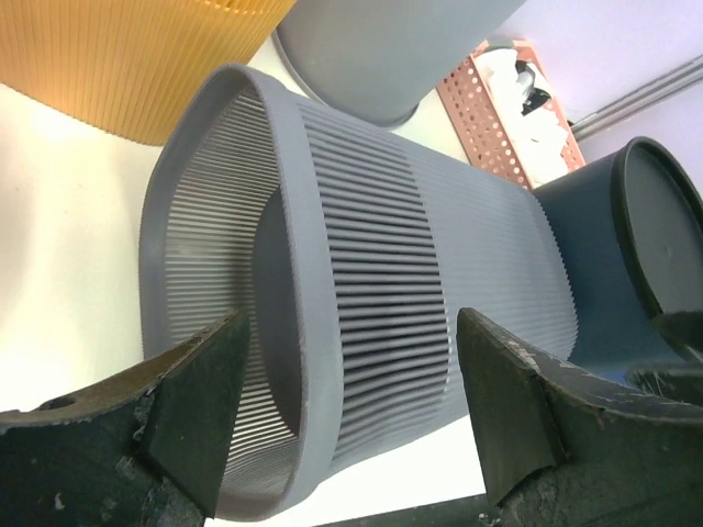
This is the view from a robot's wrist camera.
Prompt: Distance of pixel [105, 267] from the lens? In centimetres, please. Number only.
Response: 35.3

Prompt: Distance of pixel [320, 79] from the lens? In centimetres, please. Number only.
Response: 51.7

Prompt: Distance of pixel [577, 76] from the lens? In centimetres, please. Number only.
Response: 83.4

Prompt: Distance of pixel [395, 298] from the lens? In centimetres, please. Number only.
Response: 19.7

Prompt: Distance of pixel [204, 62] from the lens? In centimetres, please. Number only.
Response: 30.9

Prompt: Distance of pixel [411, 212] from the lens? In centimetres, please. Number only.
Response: 22.9

